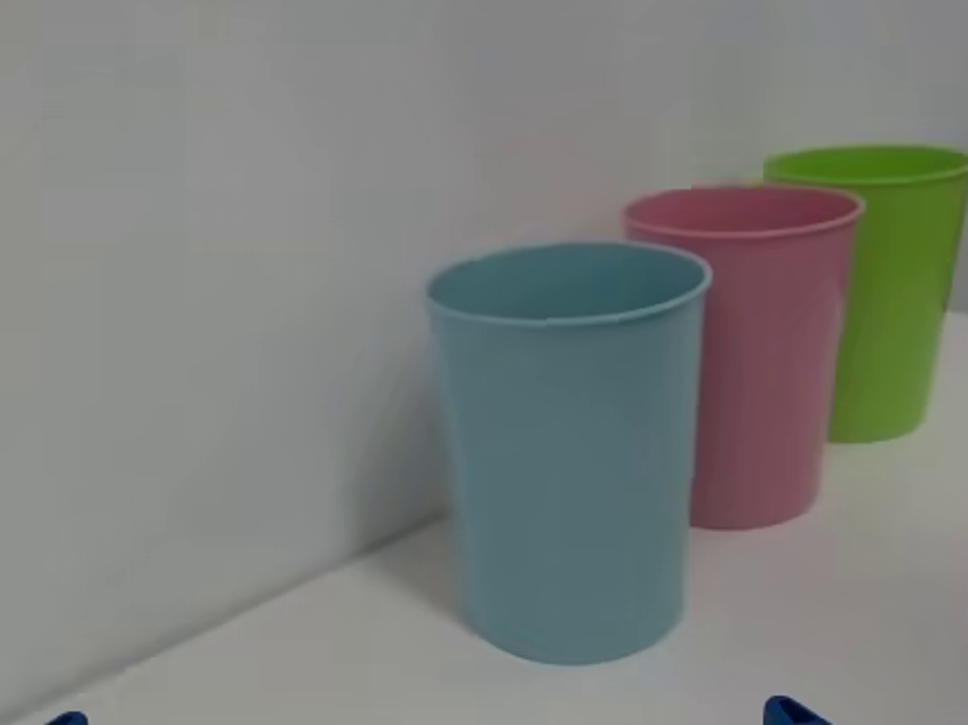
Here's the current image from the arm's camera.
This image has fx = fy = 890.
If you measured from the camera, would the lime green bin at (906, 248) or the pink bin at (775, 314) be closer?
the pink bin
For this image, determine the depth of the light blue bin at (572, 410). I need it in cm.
46.6 centimetres
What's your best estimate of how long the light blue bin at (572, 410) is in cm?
26.9 centimetres
